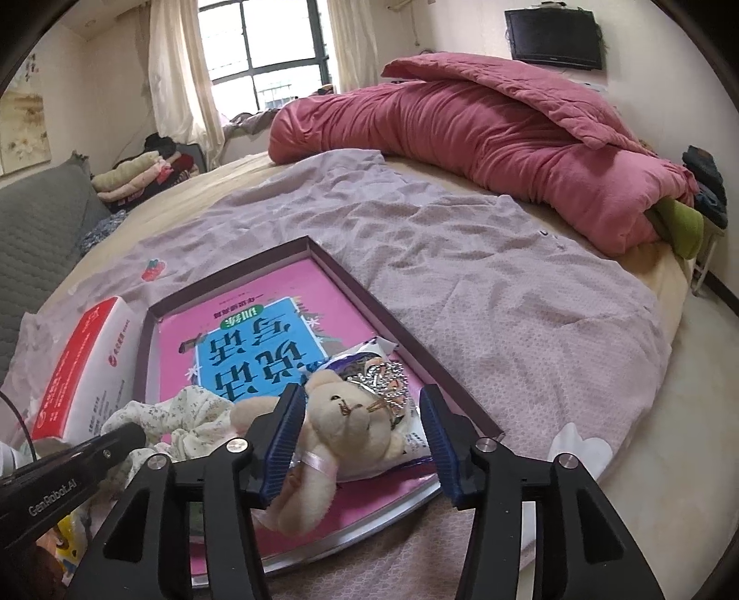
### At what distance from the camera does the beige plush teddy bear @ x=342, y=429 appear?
11.2 cm

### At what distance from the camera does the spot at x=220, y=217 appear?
54.3 cm

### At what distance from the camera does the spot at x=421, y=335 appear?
22.3 cm

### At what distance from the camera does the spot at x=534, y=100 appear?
28.7 cm

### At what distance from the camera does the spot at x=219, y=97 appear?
222.0 cm

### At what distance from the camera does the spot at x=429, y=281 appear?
27.4 cm

